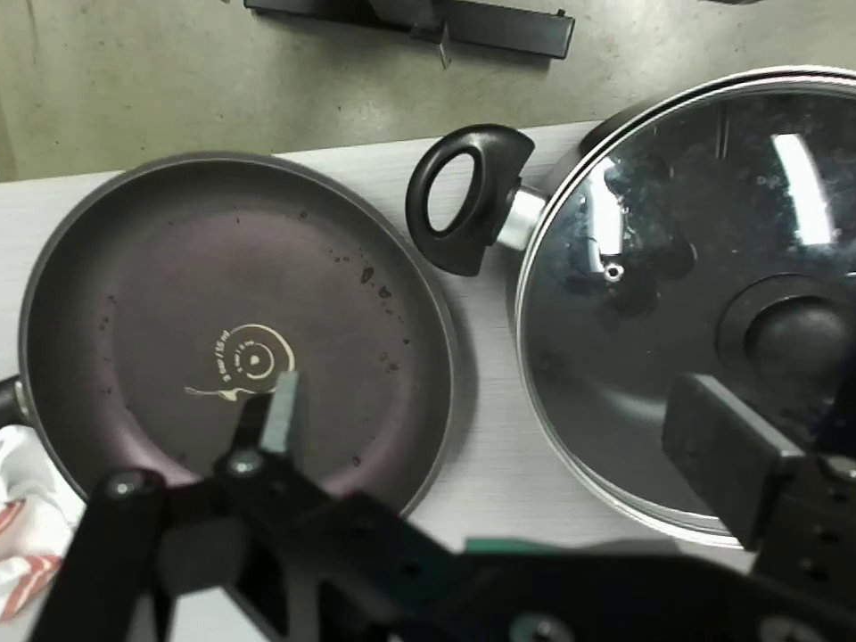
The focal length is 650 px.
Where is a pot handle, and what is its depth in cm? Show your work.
Position in the image: (491, 197)
Opposite edges: (431, 262), (490, 124)
Apparent size = √((490 - 431)² + (262 - 124)²) = 150 px
Real size ≈ 7.9 cm
Distance from the camera = focal length · real size / apparent size = 650 · 7.9 / 150 = 34.2 cm
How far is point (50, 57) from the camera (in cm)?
140.8
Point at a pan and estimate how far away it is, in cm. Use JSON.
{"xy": [236, 329], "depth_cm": 50.5}
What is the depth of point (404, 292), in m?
0.469
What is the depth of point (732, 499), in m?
0.134
